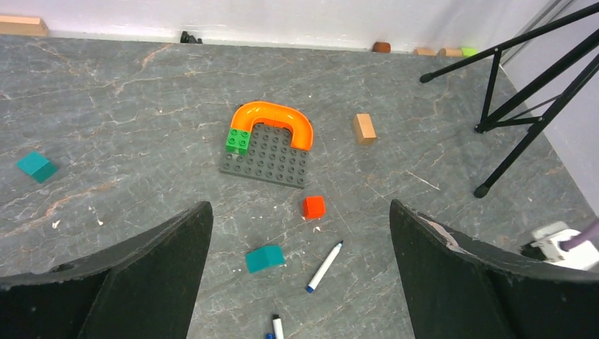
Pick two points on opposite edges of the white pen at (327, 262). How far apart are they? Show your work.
Physical size ≈ 8.5 cm
Opposite edges: (308, 292), (342, 241)
Size in pixels = sqrt((342 - 308)^2 + (292 - 241)^2) = 61 px
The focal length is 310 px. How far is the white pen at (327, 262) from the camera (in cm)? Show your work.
Depth = focal length * physical size / size in pixels = 310 * 8.5 / 61 = 43.2 cm
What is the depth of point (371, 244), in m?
0.46
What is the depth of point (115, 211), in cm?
39.1
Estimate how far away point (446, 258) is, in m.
0.09
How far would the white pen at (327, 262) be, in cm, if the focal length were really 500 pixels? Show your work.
Depth = focal length * physical size / size in pixels = 500 * 8.5 / 61 = 69.7 cm
